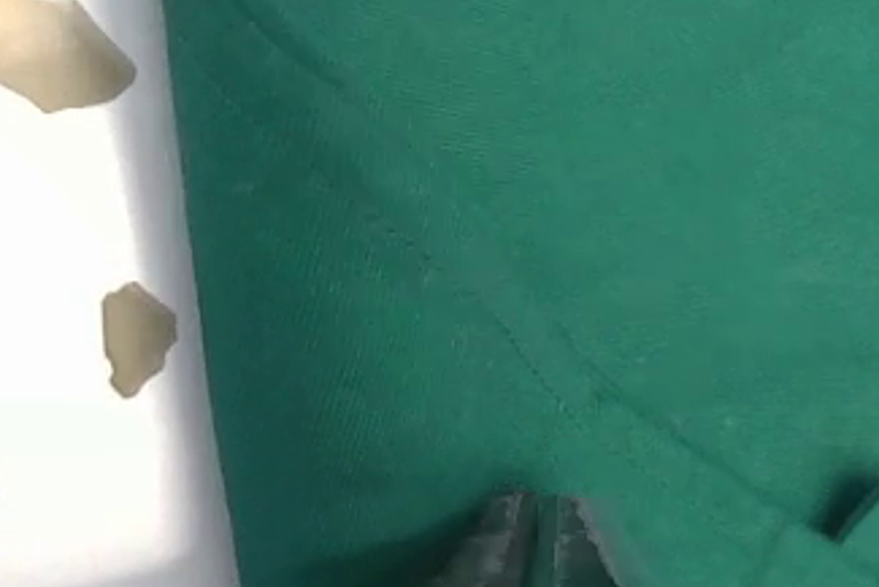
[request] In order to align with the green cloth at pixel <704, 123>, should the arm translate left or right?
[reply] right
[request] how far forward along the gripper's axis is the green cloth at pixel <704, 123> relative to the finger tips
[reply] 5.8cm
